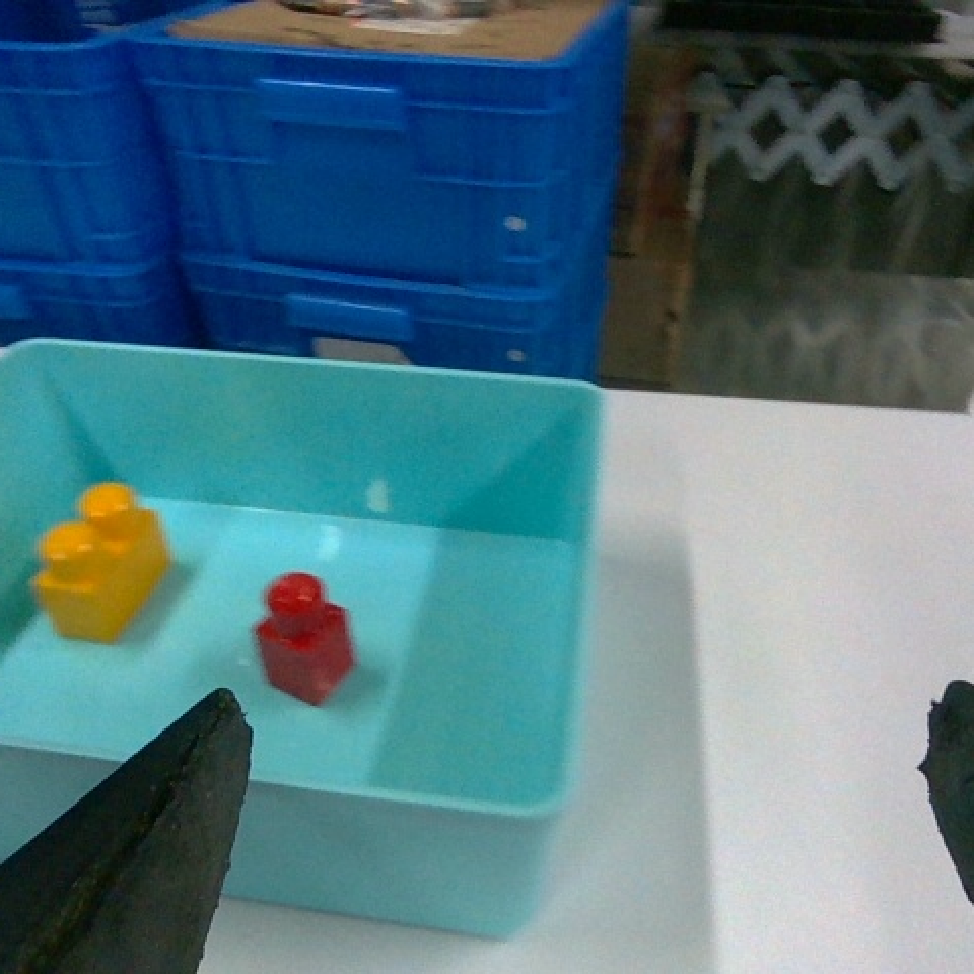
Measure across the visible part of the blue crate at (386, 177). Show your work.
Real size ≈ 15.3 cm
Edges: (380, 53), (391, 276)
Size in pixels = √((391 - 380)² + (276 - 53)²) = 223 px
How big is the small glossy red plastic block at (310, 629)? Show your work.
Real size ≈ 4.6 cm
Edges: (266, 675), (336, 604)
Size in pixels = √((336 - 266)² + (675 - 604)²) = 100 px
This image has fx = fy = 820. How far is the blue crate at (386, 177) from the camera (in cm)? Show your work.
Distance = focal length · real size / size in pixels = 820 · 15.3 / 223 = 56.3 cm
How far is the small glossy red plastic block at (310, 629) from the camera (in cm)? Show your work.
Distance = focal length · real size / size in pixels = 820 · 4.6 / 100 = 37.7 cm
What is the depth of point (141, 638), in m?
0.399
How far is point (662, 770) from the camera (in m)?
0.355
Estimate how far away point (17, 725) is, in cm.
35.9
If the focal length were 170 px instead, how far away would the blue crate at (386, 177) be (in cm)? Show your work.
Distance = focal length · real size / size in pixels = 170 · 15.3 / 223 = 11.7 cm
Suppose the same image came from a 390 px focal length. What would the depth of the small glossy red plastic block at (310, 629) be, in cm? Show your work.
Distance = focal length · real size / size in pixels = 390 · 4.6 / 100 = 17.9 cm
